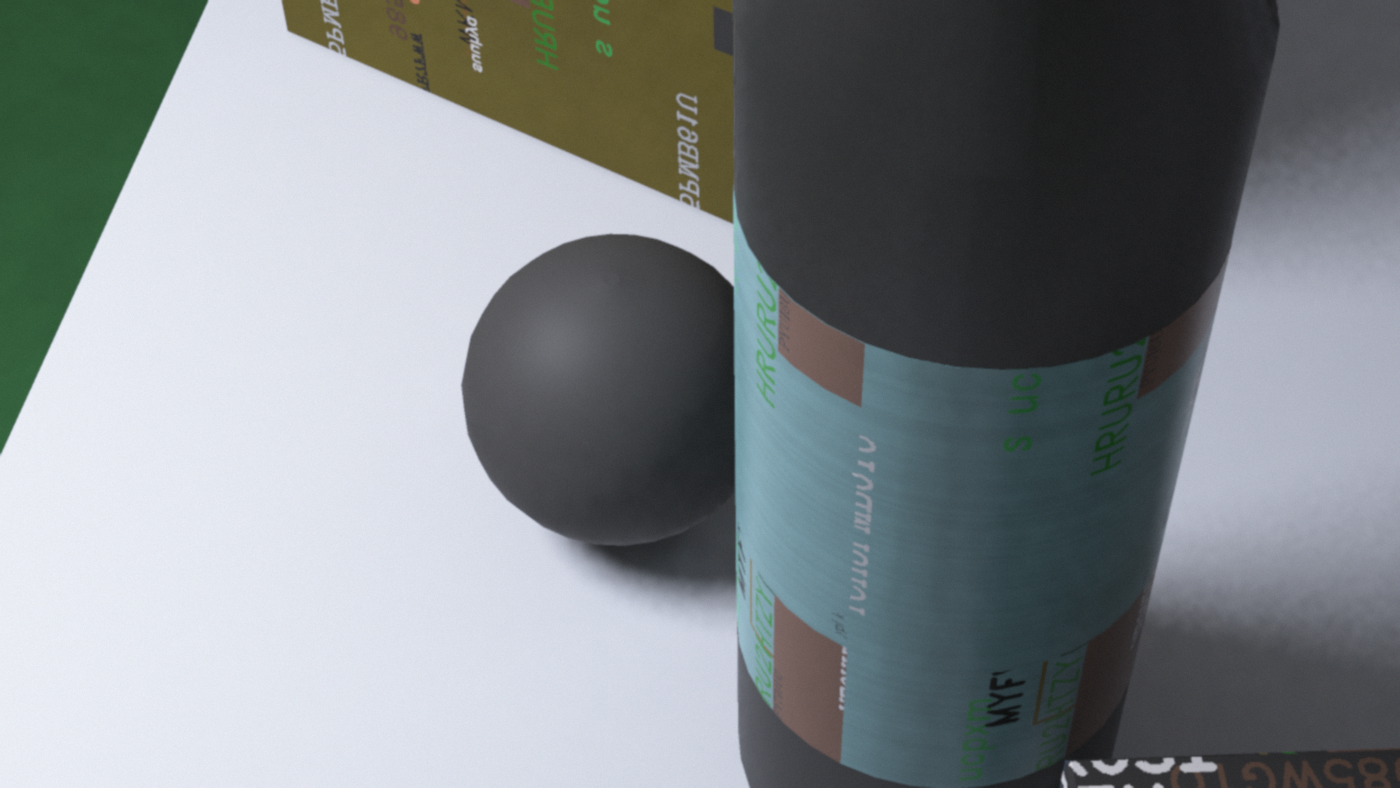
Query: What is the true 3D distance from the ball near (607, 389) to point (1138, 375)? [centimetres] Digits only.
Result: 14.0
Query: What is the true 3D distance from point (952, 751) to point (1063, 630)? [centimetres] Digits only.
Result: 3.5
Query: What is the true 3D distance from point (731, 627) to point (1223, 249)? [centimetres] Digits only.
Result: 17.7
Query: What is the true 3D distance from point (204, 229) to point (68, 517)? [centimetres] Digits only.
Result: 9.5
